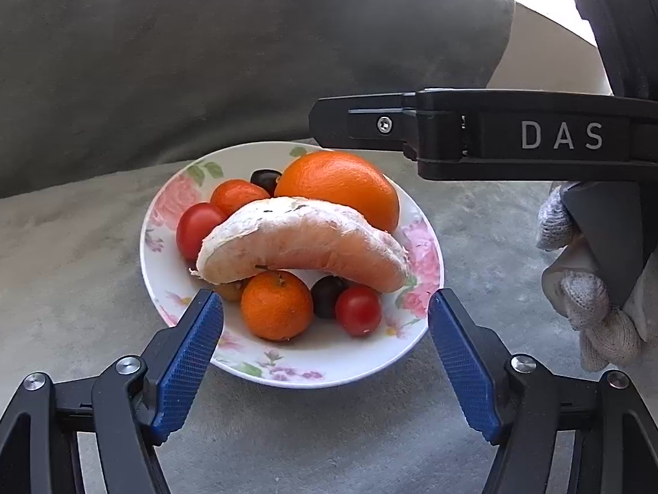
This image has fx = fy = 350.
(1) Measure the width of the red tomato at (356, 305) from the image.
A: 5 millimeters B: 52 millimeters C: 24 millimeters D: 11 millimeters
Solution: C
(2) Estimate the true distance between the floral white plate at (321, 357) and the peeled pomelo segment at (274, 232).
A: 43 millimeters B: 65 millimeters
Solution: B
